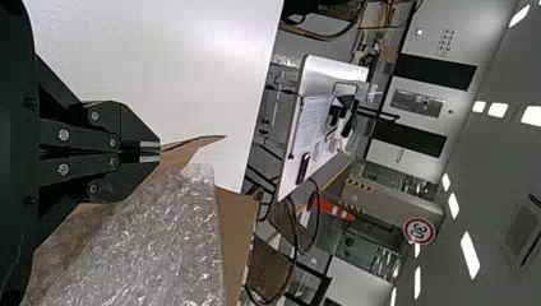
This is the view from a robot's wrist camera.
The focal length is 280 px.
The camera is separated from point (317, 89) by 1.1 m.
The photo places point (523, 88) at a depth of 4.9 m.
In the real scene, point (153, 42) and point (468, 195) are separated by 6.9 m, point to point.
Point (476, 123) lies at roughly 7.1 m from the camera.
